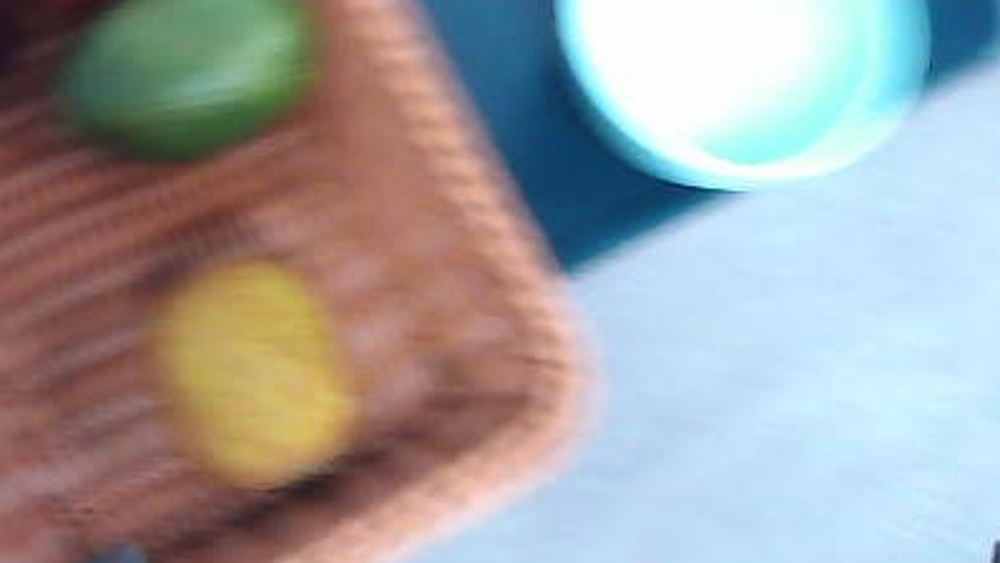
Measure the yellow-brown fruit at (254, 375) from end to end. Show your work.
Actual span ≈ 6.9 cm
Endpoints: (213, 270), (295, 481)
Apparent span = √((295 − 213)² + (481 − 270)²) = 226 px
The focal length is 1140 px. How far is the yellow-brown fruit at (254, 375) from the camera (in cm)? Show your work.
Depth = focal length × actual span / apparent span = 1140 × 6.9 / 226 = 34.8 cm
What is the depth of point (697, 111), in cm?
44.7
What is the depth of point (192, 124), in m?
0.36
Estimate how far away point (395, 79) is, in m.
0.37
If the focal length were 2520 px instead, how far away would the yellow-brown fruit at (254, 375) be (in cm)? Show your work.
Depth = focal length × actual span / apparent span = 2520 × 6.9 / 226 = 76.9 cm
